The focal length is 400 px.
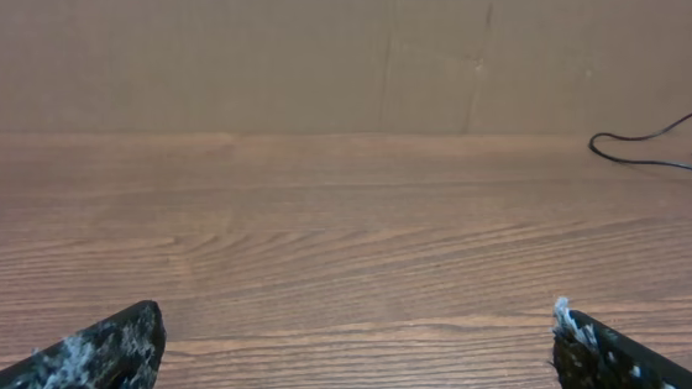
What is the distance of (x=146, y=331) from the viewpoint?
90 millimetres

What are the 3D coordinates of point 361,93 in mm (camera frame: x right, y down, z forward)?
(24, -152, 600)

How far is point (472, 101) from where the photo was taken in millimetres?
629

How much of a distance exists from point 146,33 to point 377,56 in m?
0.307

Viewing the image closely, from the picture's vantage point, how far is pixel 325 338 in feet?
0.969

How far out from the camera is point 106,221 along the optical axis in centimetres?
40.4

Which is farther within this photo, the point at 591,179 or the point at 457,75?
the point at 457,75

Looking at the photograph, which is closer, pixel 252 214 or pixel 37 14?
pixel 252 214

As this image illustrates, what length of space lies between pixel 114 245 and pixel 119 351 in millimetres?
336

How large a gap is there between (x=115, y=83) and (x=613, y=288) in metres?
0.632

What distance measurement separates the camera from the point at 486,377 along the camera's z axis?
272 mm

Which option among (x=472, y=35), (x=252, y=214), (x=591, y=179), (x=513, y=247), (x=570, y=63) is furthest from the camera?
(x=570, y=63)

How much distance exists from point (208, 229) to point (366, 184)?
0.189m

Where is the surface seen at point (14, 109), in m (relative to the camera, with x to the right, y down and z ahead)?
(-0.441, -0.114, 0.549)

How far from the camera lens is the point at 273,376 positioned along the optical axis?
10.56 inches

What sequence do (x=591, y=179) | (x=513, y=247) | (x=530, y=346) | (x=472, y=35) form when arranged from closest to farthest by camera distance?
(x=530, y=346), (x=513, y=247), (x=591, y=179), (x=472, y=35)

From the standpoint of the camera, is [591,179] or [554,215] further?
[591,179]

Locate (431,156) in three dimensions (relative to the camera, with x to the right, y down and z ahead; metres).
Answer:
(0.124, -0.055, 0.571)

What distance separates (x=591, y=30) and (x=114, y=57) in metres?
0.688

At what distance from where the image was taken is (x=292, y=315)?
0.312m

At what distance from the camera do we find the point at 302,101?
595 mm

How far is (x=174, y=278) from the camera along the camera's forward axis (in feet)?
1.120

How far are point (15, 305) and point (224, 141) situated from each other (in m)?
0.318
